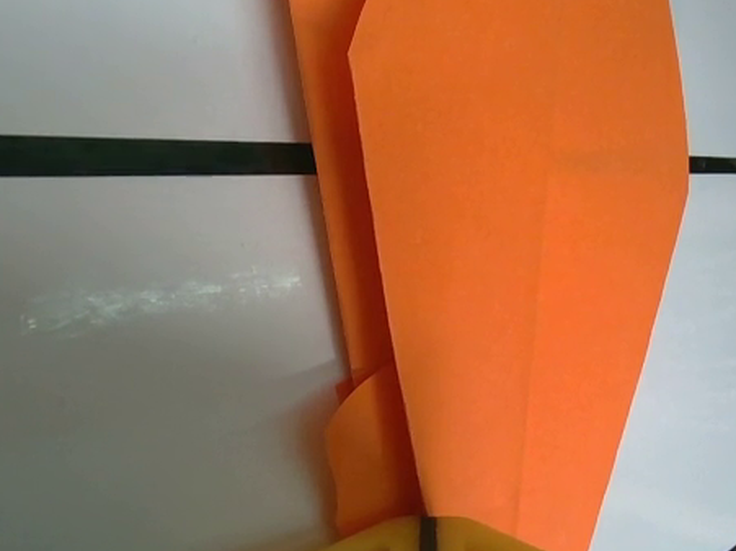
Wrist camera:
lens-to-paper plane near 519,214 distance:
10.2 cm
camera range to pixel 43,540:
6.6 cm
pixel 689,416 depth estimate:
14.3 cm
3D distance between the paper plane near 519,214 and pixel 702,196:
7.0 cm
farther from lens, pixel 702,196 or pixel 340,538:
pixel 702,196
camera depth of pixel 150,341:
7.3 cm
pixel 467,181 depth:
9.5 cm
